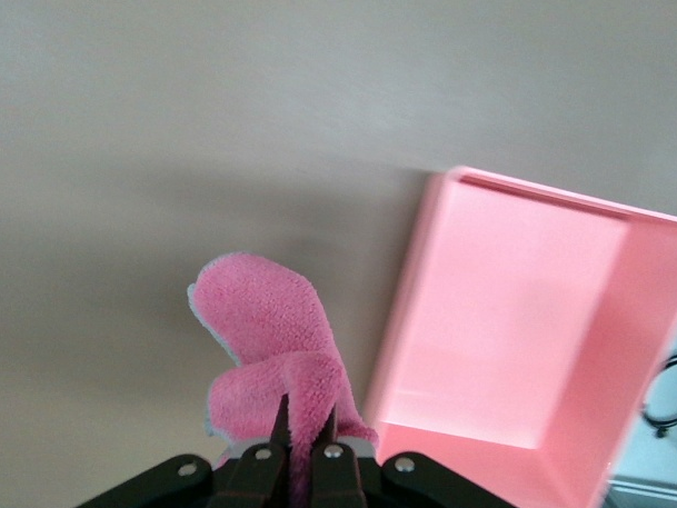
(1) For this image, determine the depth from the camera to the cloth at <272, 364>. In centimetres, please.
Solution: approx. 15.9 cm
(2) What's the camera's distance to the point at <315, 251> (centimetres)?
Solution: approx. 46.4 cm
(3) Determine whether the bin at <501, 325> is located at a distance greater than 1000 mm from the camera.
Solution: no
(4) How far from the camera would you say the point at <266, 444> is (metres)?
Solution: approx. 0.121 m
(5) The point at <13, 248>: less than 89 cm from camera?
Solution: yes
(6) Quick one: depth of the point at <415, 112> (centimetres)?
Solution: approx. 43.2 cm
